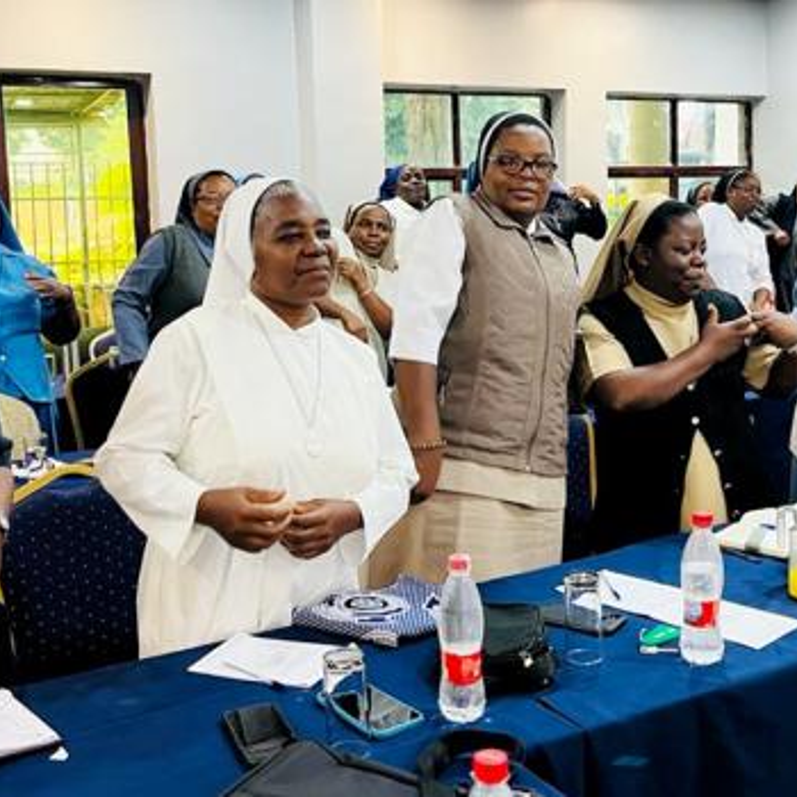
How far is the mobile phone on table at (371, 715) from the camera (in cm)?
157.6
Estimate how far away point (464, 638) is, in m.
1.61
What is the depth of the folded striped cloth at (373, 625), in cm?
195.2
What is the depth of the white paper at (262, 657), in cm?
179.6
